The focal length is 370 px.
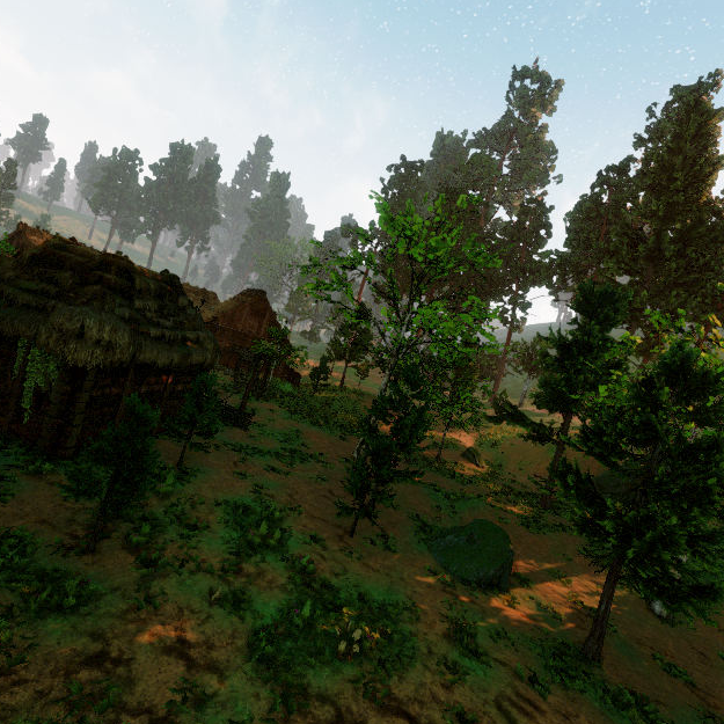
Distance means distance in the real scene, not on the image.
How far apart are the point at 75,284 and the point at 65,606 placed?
10.1m

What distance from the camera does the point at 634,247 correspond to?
37646mm

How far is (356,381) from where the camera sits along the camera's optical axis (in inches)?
2068

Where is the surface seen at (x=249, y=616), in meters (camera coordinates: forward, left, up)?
(8.11, 2.44, -5.55)

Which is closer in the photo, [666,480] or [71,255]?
[666,480]

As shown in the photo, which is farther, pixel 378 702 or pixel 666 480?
pixel 666 480

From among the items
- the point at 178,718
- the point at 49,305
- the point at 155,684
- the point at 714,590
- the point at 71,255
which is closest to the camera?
the point at 178,718

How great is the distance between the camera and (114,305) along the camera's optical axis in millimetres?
12292

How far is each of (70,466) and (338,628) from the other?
9.39m

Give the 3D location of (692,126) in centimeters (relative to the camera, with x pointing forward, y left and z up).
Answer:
(3503, -3141, 2233)

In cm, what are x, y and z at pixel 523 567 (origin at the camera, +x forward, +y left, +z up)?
(1420, -615, -784)

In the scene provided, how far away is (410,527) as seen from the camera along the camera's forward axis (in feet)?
48.6

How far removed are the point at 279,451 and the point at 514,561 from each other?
11.5 m

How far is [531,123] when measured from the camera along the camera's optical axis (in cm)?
6564

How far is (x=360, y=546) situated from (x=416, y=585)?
2130mm

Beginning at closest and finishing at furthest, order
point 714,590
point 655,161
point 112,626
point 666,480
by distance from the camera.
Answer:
point 112,626 → point 666,480 → point 714,590 → point 655,161

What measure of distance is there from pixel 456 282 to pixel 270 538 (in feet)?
150

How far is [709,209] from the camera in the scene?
35.4 metres

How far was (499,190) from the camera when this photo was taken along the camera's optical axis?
2480 inches

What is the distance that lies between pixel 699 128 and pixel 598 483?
36.2 meters

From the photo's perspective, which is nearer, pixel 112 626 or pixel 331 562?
pixel 112 626

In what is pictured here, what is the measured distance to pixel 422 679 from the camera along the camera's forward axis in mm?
7865

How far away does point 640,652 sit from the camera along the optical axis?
36.2 ft
